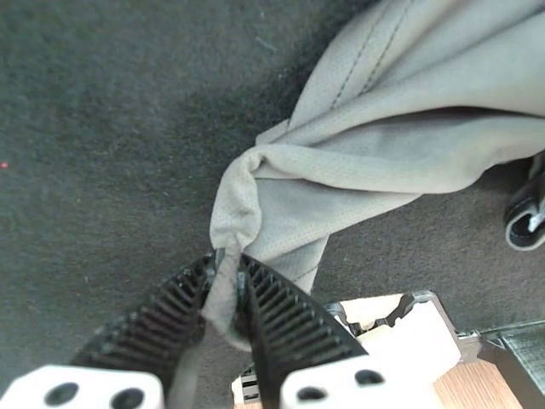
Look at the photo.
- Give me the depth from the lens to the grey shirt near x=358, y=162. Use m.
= 0.126
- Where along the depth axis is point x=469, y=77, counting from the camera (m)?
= 0.117
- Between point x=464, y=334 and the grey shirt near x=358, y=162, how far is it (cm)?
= 14.3
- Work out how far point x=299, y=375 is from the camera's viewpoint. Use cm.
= 7.4
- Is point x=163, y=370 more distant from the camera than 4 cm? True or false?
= True
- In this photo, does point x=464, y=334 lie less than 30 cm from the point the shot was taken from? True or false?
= True
